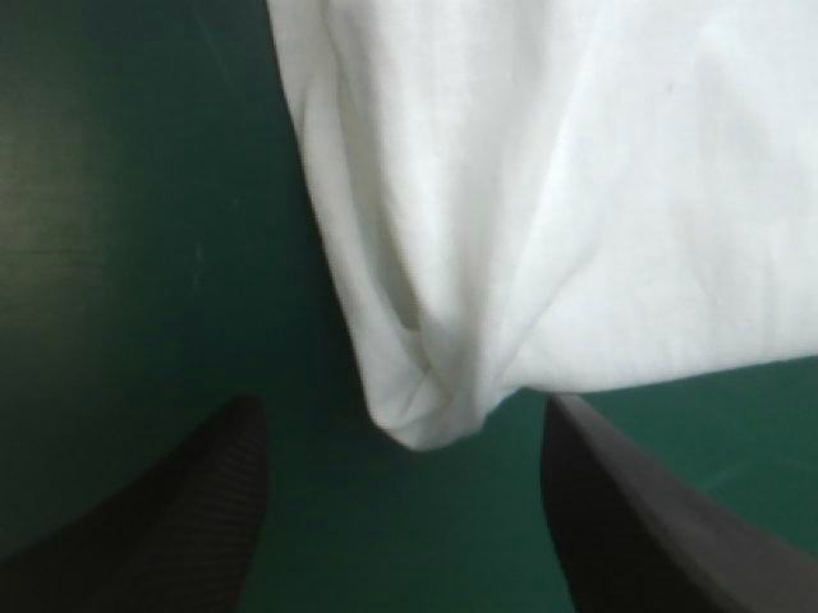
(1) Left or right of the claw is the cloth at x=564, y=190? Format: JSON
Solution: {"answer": "right"}
